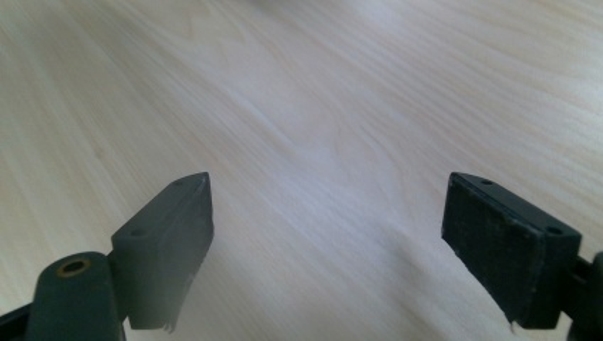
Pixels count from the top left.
Prompt: So which is further, the spot at (24, 112) or the spot at (36, 262)?
Response: The spot at (24, 112).

Prompt: Which is farther away in this picture, the spot at (242, 294) or the spot at (391, 134)?
Response: The spot at (391, 134).

Prompt: So how far is the spot at (24, 112) from the spot at (497, 27)?
Response: 0.293 metres.

Prompt: Where along the depth axis is the spot at (279, 164), counting from the camera?
Response: 0.158 metres.

